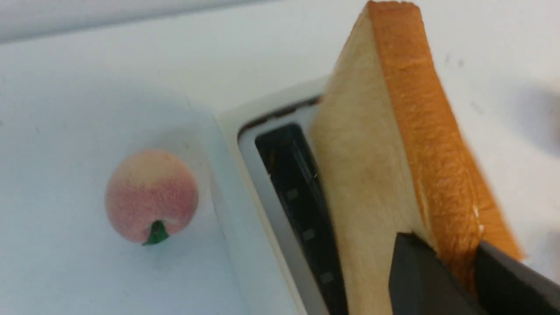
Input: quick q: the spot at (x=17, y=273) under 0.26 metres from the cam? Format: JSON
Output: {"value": false}
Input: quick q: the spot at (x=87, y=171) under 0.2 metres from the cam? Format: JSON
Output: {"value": false}
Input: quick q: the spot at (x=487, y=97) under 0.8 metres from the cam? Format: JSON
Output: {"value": true}
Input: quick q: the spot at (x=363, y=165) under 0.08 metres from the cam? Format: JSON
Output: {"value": false}
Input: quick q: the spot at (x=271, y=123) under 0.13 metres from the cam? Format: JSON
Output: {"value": false}
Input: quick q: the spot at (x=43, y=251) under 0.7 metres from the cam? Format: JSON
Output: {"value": true}
